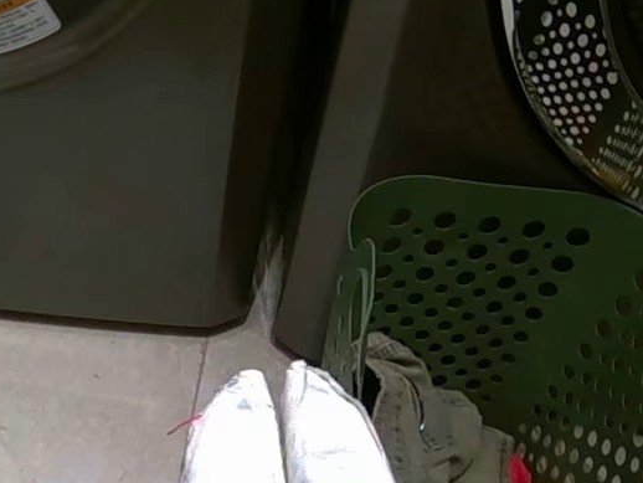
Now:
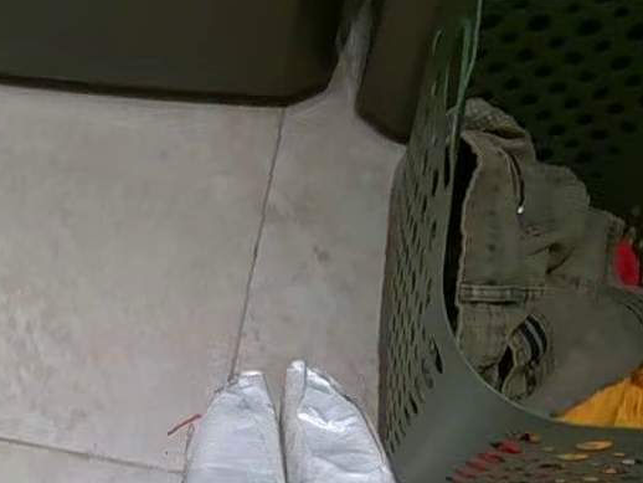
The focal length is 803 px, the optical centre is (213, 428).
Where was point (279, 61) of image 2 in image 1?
[202, 298]
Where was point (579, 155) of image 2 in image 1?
[468, 381]
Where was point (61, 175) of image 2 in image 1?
out of view
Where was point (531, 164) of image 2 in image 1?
[428, 388]
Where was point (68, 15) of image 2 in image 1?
[14, 255]
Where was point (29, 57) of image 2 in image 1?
out of view
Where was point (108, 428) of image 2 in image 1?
out of view
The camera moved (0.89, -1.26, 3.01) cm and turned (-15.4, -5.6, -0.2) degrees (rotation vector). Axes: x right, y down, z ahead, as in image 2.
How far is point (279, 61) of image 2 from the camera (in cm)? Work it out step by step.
Match in image 1: (202, 298)
Lens distortion: small
Without the rotation = (202, 298) rotated by (15.4, 5.6, 0.2) degrees = (284, 59)
Shift in x = 284 - 279 = 5 px, too small to triangulate
Estimated depth ≈ 80.6 cm
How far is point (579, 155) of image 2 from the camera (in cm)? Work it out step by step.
Match in image 1: (468, 381)
Lens distortion: small
Without the rotation = (468, 381) rotated by (15.4, 5.6, 0.2) degrees = (576, 150)
Shift in y = 150 - 155 = -5 px, too small to triangulate
Estimated depth ≈ 75.1 cm
